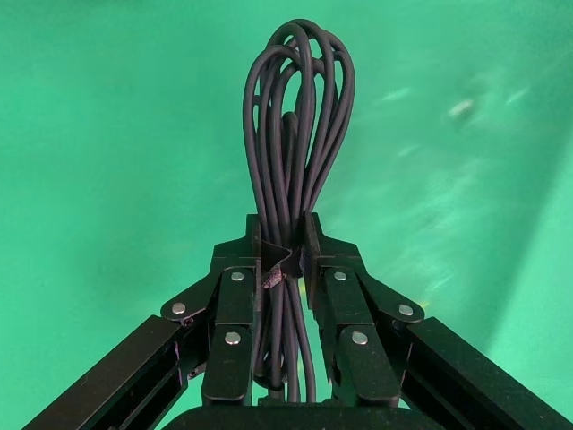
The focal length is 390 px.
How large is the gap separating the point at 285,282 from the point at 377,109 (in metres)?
0.124

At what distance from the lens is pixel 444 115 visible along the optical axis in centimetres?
22.4

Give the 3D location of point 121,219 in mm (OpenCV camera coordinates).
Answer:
(-112, 3, 258)

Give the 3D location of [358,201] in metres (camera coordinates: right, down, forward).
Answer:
(0.043, -0.008, 0.238)

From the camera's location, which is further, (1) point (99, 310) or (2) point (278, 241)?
(1) point (99, 310)

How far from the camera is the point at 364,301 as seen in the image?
11.2 cm

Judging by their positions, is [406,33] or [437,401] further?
[406,33]

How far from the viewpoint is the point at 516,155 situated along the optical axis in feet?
0.732

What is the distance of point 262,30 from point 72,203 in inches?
6.54

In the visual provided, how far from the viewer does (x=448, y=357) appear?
3.73 inches

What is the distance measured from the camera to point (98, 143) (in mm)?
247

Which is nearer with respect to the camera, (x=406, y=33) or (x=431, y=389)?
(x=431, y=389)

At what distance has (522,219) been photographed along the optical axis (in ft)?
0.750

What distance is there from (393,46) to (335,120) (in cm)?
9.7

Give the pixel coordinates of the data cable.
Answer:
(297, 107)

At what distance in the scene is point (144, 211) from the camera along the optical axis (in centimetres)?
25.6

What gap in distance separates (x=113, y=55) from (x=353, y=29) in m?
0.147

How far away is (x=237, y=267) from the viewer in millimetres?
129
